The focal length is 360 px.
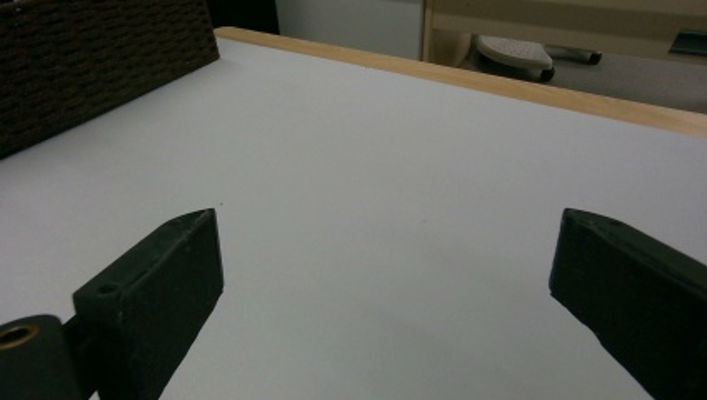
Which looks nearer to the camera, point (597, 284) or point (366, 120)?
point (597, 284)

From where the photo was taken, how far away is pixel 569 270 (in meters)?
0.08

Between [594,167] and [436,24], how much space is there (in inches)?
49.67

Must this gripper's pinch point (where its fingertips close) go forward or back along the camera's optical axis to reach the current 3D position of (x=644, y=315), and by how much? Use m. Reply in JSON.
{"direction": "back", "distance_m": 0.050}

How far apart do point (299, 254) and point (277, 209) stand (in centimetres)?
5.2

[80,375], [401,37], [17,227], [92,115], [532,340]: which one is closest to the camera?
[80,375]

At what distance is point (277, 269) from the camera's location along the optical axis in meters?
0.24

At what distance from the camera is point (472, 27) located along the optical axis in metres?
1.31

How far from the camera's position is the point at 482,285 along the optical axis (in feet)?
0.73

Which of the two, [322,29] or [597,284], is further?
[322,29]

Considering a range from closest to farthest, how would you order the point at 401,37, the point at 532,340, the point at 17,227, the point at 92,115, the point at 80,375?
the point at 80,375 → the point at 532,340 → the point at 17,227 → the point at 92,115 → the point at 401,37

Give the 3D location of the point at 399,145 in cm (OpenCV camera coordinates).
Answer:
(4.4, -5.1, 34.3)

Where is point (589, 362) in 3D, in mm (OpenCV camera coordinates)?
(122, 84, 186)

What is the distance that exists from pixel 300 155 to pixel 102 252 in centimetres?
17.5

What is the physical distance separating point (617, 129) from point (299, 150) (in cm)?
30.4

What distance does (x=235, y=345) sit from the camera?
20.6 centimetres

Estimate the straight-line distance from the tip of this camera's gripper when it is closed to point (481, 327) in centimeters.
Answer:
12.9

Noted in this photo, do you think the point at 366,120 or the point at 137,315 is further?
the point at 366,120

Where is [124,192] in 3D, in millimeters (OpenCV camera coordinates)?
(-201, -6, 317)

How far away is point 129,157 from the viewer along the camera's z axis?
35.7cm

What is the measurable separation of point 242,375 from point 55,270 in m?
0.17

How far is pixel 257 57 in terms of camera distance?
0.53 meters

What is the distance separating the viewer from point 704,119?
1.240ft

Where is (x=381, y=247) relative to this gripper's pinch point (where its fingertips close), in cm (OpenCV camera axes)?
(1.1, 2.7, 14.1)

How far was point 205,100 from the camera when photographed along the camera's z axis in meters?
0.44

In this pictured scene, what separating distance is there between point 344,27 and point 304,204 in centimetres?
146.3

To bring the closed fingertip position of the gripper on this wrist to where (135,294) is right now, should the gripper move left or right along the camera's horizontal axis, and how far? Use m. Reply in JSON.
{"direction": "left", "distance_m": 0.046}
